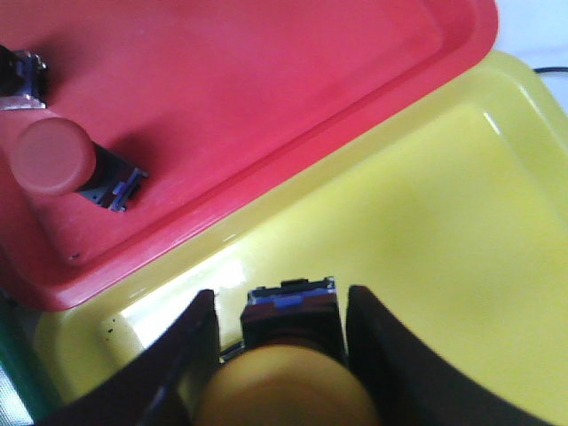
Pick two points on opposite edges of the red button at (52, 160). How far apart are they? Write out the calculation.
Physical size ≈ 3.7 cm
Edge pixels: (52, 118), (52, 194)
Apparent size = 194 − 118 = 76 px
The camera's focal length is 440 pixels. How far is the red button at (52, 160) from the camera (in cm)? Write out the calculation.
Depth = focal length × physical size / apparent size = 440 × 3.7 / 76 = 21.4 cm
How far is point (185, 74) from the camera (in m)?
0.294
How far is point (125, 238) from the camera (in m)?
0.278
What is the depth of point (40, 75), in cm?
28.4
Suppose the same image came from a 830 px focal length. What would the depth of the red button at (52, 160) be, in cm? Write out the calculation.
Depth = focal length × physical size / apparent size = 830 × 3.7 / 76 = 40.4 cm
